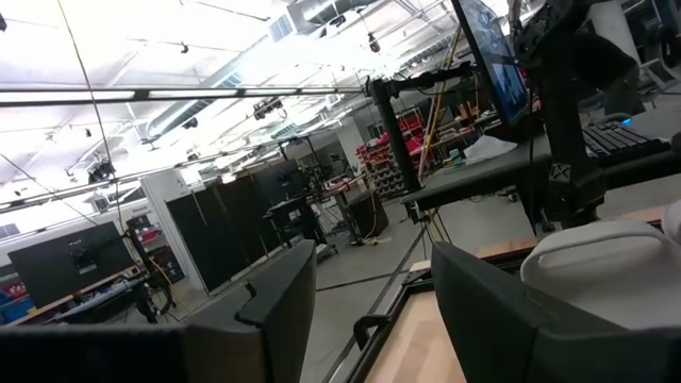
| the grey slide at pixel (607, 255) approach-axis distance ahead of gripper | 0.119 m |
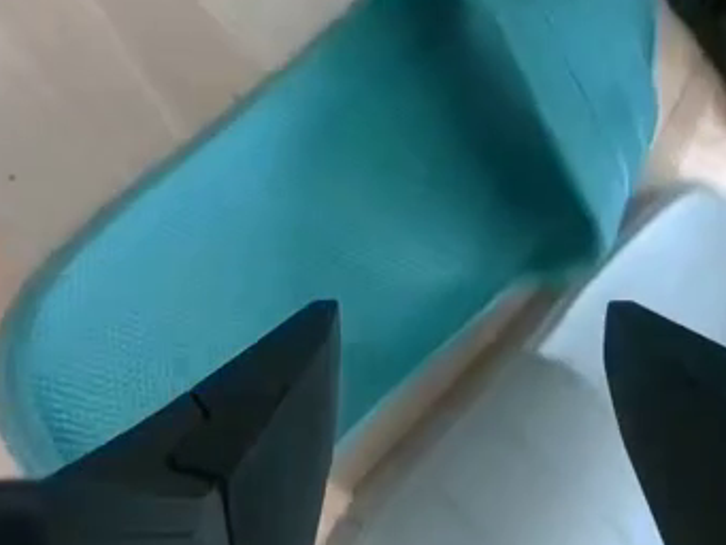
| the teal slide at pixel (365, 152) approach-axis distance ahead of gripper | 0.094 m |
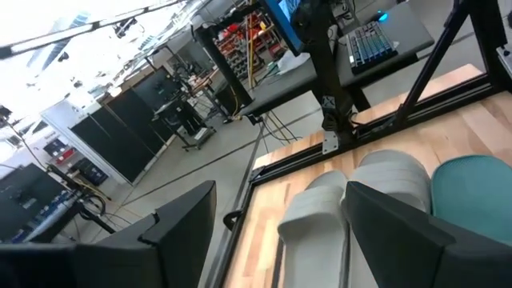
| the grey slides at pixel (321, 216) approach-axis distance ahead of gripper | 0.206 m |
